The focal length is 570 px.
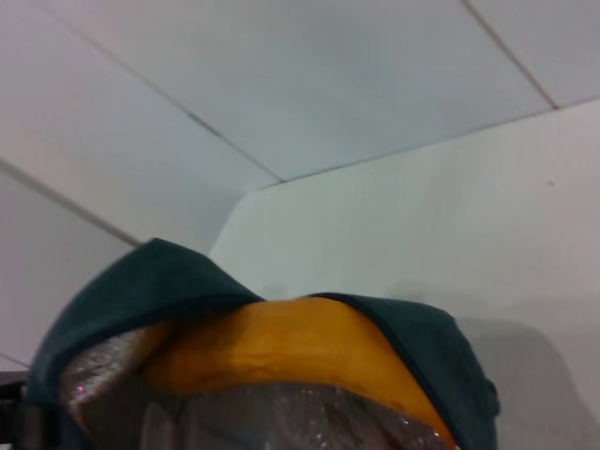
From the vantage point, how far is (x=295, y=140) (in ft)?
1.90

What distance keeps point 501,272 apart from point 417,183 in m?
0.15

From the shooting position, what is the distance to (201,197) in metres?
0.84

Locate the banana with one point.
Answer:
[282, 348]

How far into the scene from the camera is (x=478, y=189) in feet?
1.43

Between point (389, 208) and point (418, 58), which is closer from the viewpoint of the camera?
point (418, 58)

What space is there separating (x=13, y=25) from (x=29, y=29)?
0.066 feet

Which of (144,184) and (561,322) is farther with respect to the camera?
(144,184)

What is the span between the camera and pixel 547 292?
0.34 meters

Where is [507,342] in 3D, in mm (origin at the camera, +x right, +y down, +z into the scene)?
(121, 69, 344)

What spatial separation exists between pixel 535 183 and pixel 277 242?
343 millimetres

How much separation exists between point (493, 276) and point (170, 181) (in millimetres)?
552

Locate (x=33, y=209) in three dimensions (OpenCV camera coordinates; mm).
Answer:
(-569, -39, 1194)

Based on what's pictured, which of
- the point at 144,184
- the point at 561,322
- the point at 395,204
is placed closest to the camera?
the point at 561,322

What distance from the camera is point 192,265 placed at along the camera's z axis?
10.76 inches

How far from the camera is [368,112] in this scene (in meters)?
0.49

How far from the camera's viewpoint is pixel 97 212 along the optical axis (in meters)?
1.18

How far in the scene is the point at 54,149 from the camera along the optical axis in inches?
34.98
